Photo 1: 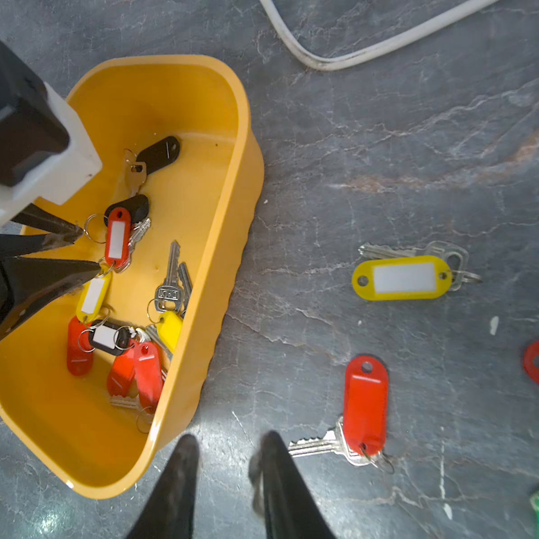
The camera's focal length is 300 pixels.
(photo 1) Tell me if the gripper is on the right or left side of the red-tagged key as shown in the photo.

Left

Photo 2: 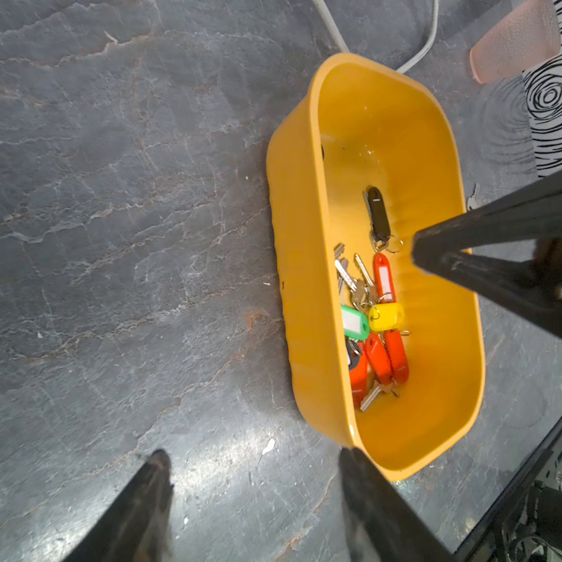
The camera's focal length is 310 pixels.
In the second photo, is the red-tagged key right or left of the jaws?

Right

